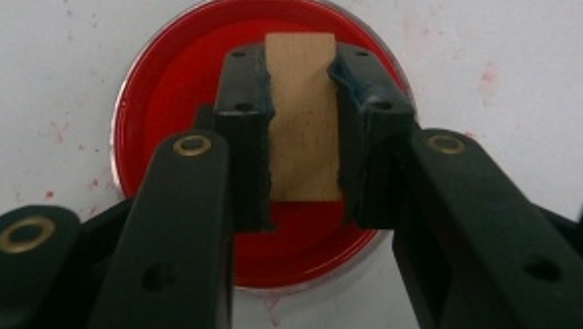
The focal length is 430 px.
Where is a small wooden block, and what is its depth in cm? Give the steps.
Location: (299, 52)
Endpoints: (300, 33), (304, 199)
Size in the image = sqrt((304 - 300)^2 + (199 - 33)^2) = 166 px
True size ≈ 3.9 cm
Depth = focal length * true size / size in the image = 430 * 3.9 / 166 = 10.1 cm
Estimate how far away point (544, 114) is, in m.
0.121
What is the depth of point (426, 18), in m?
0.127
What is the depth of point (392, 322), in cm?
11.3
